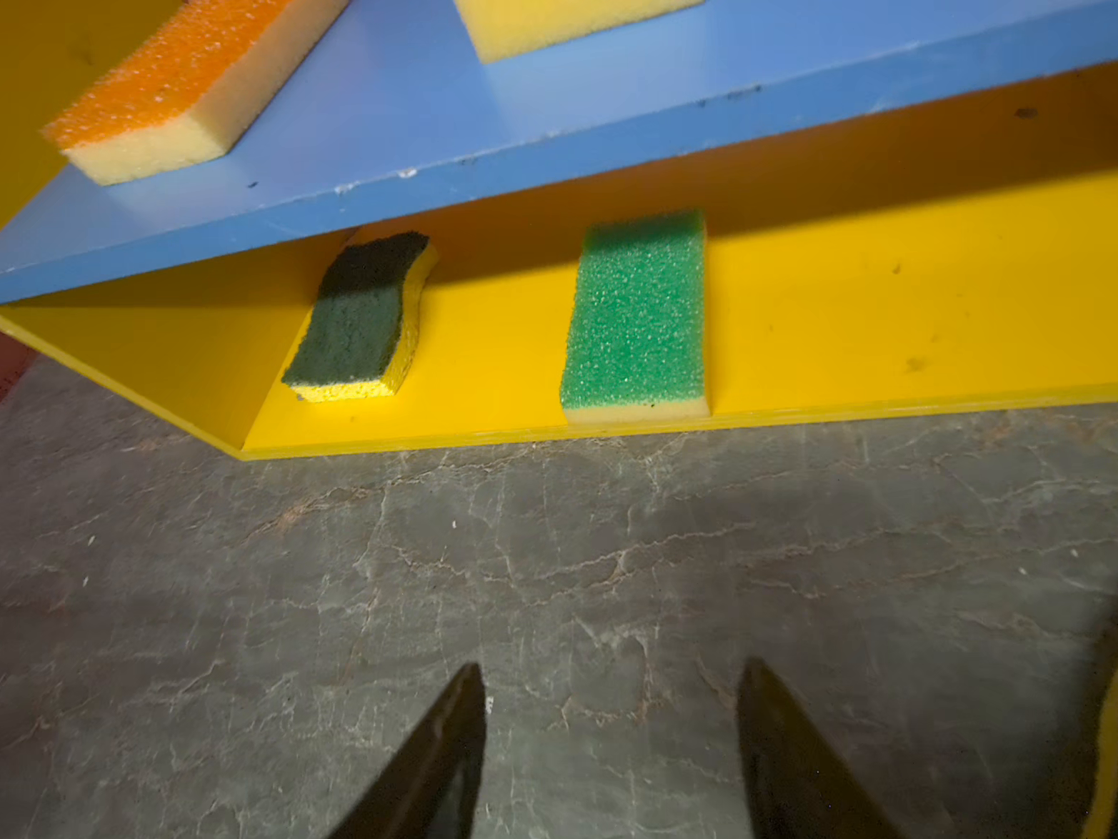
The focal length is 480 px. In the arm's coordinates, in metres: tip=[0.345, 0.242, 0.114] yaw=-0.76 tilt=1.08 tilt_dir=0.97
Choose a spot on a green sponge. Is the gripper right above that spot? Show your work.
Green sponge: at (635, 341)
Going straight down, the gripper lands at: (680, 724)
Gap right in the image ~ -0.002 m
Gap up in the image ~ 0.144 m
Image right, in the arm's axes = (cos(yaw), sin(yaw)) = (cos(-0.76), sin(-0.76)) = (0.725, -0.689)
Image up, in the arm's axes = (-sin(yaw), cos(yaw)) = (0.689, 0.725)
Move = gap right * image right + gap up * image up = -0.002 * (0.725, -0.689) + 0.144 * (0.689, 0.725) = (0.098, 0.106) m
Goal = tip + move = (0.345, 0.242) + (0.098, 0.106) = (0.443, 0.348) m
Length of the move = sqrt(0.098**2 + 0.106**2) = 0.144 m
Lined up (within 0.02 m)? 0.144 >= 0.02, so no
